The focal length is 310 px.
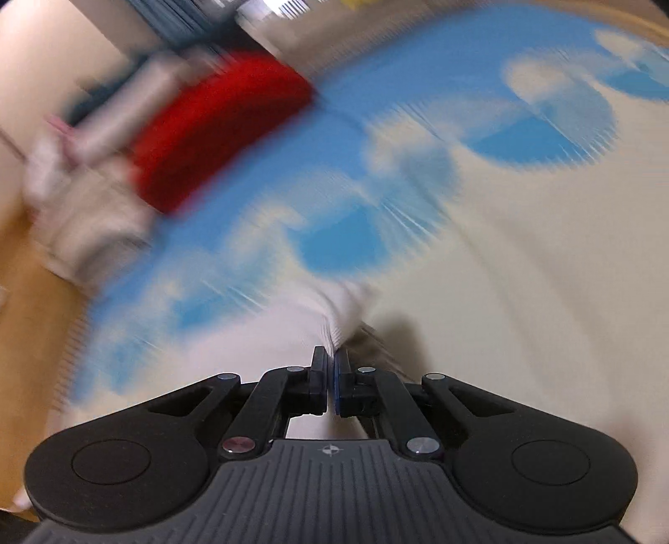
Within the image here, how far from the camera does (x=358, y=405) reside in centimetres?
9.0

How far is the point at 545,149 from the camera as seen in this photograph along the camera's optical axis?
0.29 metres

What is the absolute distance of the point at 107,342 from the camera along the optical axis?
28.38 inches

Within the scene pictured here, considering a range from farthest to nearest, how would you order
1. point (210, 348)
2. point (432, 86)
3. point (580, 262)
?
point (432, 86) → point (210, 348) → point (580, 262)

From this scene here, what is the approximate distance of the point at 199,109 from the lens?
25.75 inches

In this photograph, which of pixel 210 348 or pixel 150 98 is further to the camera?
pixel 150 98

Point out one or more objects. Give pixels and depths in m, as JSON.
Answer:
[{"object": "red cloth", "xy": [218, 129], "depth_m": 0.715}]

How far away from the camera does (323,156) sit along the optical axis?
56.8 centimetres

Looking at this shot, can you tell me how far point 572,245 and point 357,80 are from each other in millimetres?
739

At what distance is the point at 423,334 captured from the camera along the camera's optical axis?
271 millimetres

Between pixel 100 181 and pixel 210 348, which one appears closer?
pixel 210 348

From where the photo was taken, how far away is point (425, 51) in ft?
2.08

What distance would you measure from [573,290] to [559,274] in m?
0.02

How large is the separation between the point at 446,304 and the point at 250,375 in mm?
233

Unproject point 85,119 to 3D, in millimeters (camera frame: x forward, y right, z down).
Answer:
(730, -864, -564)

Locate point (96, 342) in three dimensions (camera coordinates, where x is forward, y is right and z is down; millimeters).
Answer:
(787, -762, 200)

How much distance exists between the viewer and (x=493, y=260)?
0.27 meters

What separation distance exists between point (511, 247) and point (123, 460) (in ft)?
1.03
